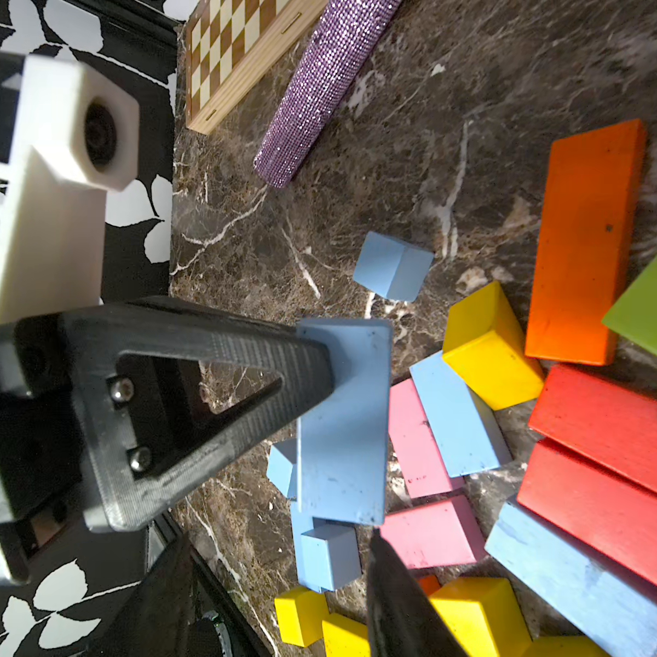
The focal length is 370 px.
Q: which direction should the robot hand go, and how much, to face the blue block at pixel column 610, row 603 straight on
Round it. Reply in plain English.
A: It needs 0.13 m to the right and 0.06 m down.
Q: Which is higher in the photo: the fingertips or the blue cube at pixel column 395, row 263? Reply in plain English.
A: In the photo, the blue cube at pixel column 395, row 263 appears higher than the fingertips.
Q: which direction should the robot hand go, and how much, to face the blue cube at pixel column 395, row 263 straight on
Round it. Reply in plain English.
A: It needs 0.07 m to the right and 0.03 m up.
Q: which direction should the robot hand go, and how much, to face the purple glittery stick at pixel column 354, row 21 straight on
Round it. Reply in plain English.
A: It needs 0.05 m to the right and 0.15 m up.
